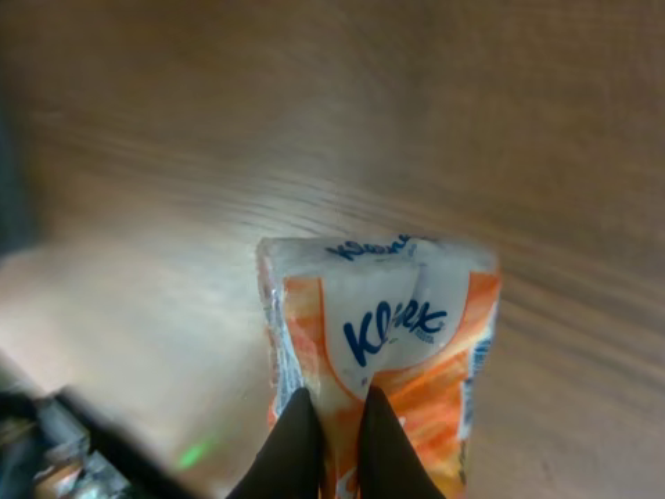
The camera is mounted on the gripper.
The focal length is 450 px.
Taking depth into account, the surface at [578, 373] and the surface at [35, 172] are 42 cm apart.
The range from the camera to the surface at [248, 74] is 21 cm.
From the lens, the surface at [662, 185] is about 13 cm away.
